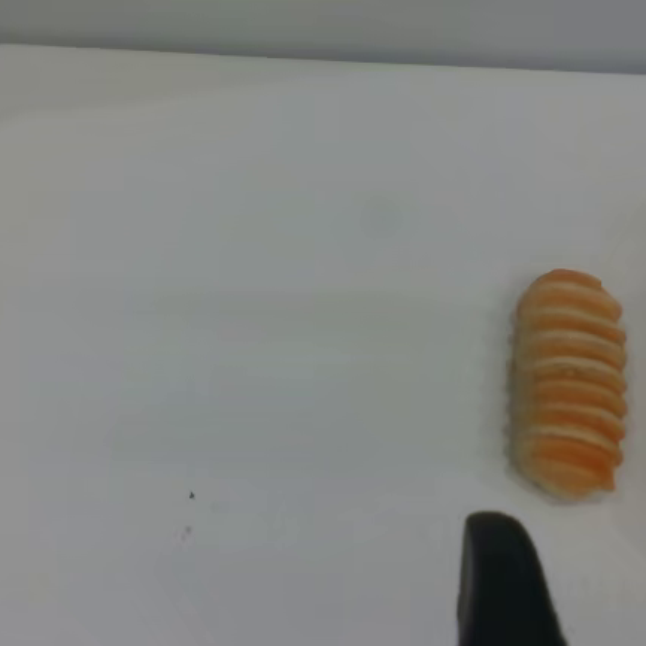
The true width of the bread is 6.5 cm.
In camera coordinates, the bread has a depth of 51.6 cm.
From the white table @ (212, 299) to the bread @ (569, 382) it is 22.5 cm.
